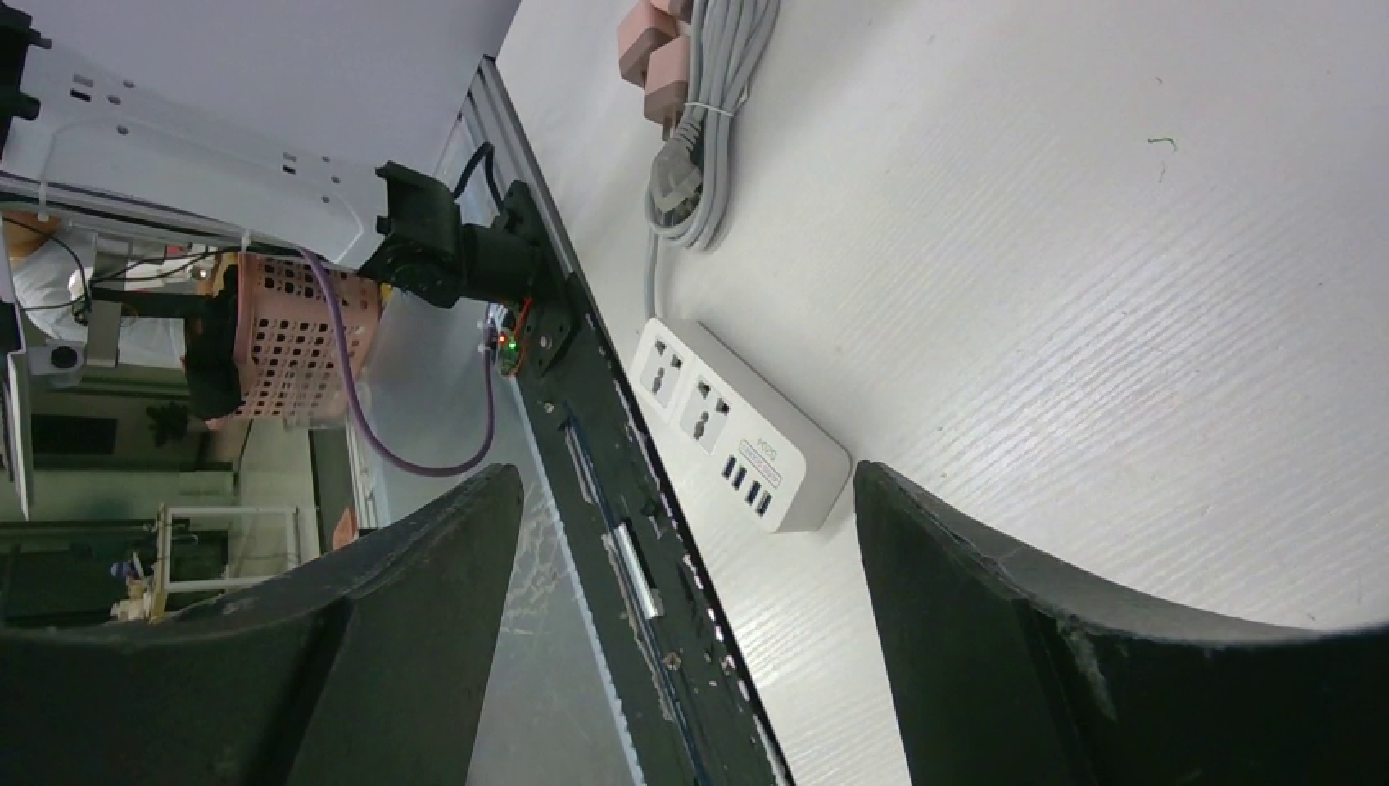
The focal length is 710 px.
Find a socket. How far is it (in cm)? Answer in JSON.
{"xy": [773, 459], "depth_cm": 34.6}
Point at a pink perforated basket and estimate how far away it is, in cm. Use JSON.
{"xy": [287, 352], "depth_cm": 92.1}
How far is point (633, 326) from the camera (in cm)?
50.9
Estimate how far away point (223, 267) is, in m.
0.865
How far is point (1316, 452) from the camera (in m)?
0.216
